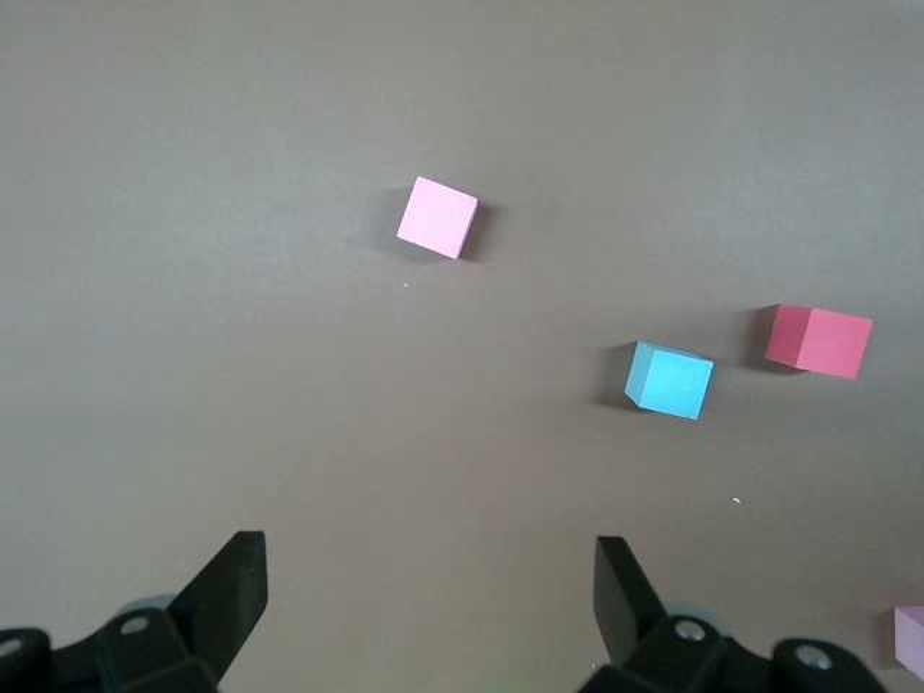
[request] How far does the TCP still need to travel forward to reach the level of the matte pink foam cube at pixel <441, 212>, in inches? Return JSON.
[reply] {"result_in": 14.7}
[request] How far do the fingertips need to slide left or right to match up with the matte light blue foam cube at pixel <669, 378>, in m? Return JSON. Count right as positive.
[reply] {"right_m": 0.206}
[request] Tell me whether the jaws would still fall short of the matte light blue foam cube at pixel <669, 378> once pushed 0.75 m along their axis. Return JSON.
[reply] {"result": false}
